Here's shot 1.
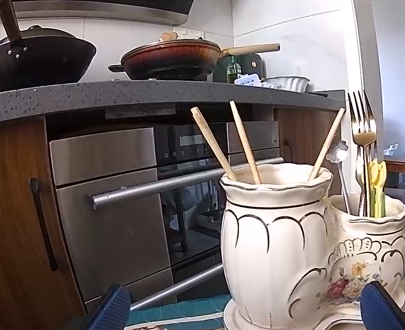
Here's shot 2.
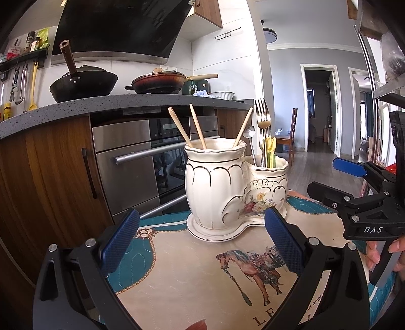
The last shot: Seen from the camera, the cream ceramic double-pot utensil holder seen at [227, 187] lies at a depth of 0.19 meters.
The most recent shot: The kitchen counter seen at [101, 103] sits 0.35 meters from the camera.
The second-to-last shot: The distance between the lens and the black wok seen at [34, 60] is 0.55 meters.
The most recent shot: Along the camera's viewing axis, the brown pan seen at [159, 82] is 0.72 meters out.
